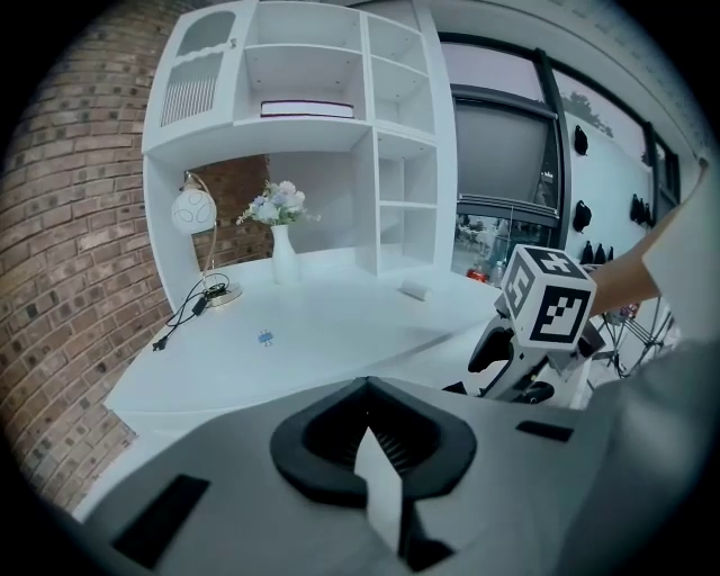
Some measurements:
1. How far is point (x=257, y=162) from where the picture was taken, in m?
0.796 m
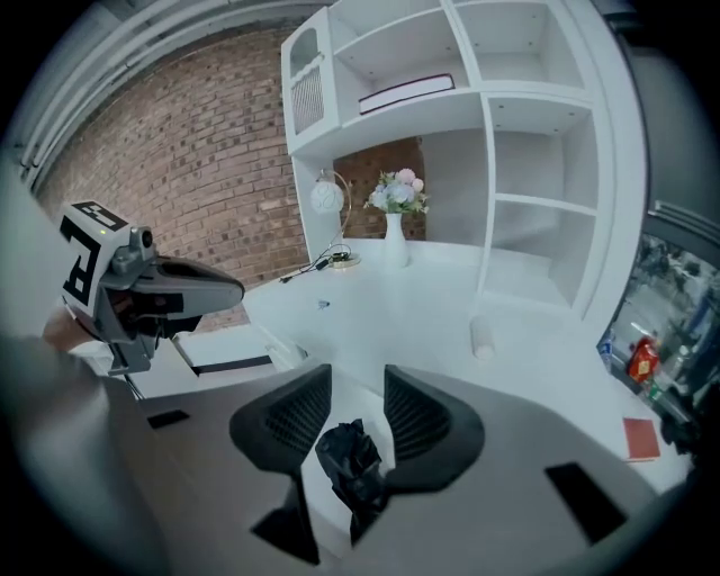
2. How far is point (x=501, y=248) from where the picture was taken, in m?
0.599 m
